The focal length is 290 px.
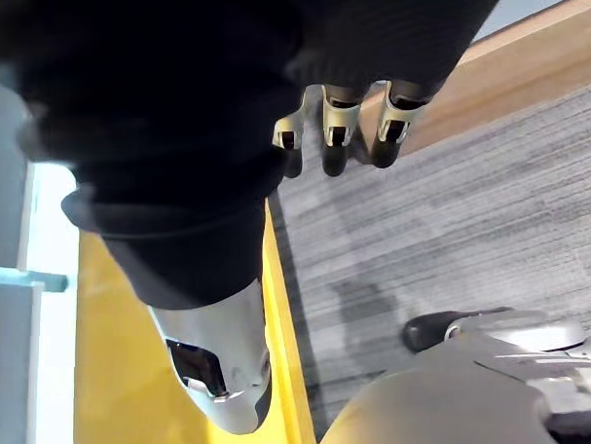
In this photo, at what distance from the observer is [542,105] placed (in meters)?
0.574

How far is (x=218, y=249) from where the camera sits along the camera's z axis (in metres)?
0.061

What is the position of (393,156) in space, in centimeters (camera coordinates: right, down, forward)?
(6.0, -4.0, 18.3)

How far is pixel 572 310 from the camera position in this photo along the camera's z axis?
18.50 inches

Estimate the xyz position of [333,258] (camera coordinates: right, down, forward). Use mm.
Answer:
(85, 81, 656)

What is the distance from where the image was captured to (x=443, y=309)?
543 millimetres

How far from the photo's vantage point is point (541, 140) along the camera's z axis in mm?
558

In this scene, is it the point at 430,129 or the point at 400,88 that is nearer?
the point at 400,88

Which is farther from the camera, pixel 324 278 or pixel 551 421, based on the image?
pixel 324 278

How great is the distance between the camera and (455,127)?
611 mm

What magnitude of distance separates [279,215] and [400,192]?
11.35 inches

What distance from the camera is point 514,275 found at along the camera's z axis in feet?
1.690

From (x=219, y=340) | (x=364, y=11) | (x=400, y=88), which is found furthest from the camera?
(x=400, y=88)

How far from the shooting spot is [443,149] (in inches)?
24.62

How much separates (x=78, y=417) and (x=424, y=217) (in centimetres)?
77.1

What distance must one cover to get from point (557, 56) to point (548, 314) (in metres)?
0.417

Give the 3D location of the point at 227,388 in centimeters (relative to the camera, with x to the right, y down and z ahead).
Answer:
(-2.1, 5.1, 8.8)

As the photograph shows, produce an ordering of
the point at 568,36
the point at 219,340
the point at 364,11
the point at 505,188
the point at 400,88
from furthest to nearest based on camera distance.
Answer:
the point at 505,188
the point at 568,36
the point at 400,88
the point at 219,340
the point at 364,11

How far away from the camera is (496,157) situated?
1.907 ft

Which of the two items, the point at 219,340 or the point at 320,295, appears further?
the point at 320,295

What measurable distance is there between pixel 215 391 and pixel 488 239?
596mm

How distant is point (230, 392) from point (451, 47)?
0.351 ft

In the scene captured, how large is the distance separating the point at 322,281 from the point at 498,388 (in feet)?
1.740
